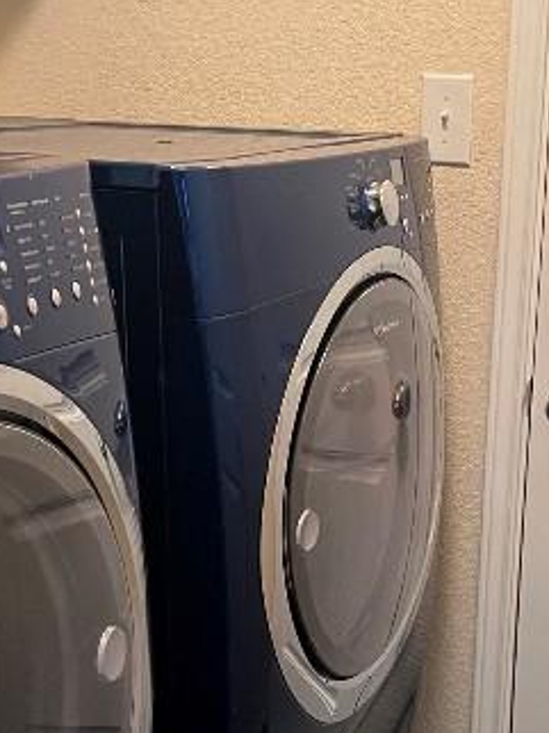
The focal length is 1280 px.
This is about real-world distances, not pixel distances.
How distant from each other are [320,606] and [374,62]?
0.81 metres

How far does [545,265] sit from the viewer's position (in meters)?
1.81

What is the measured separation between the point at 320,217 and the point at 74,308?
0.43 metres

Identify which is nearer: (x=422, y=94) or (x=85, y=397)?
(x=85, y=397)

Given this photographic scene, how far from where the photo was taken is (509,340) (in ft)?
6.04

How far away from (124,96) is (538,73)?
0.65m

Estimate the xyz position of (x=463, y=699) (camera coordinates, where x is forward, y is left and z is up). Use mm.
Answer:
(1987, -301, -532)

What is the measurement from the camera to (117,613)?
1.10 metres

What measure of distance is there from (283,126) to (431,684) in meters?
0.89

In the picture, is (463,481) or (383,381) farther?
(463,481)

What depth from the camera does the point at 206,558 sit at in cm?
126

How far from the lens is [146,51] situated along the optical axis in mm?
2008

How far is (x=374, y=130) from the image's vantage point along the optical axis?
6.15 ft

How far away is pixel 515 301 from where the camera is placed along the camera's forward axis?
1825mm

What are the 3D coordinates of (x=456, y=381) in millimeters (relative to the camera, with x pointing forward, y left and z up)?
(1894, -271, -23)

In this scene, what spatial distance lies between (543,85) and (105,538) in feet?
3.26

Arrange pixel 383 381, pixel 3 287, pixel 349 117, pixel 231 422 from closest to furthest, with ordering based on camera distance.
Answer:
pixel 3 287 < pixel 231 422 < pixel 383 381 < pixel 349 117

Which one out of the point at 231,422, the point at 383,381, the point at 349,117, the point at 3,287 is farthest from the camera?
the point at 349,117

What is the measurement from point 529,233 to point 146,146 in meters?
0.61

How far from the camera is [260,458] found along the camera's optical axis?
129 cm

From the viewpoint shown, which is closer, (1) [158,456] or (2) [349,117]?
(1) [158,456]

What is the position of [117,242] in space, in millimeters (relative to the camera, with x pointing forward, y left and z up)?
(1249, 148, 116)

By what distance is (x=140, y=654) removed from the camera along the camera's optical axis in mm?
1131
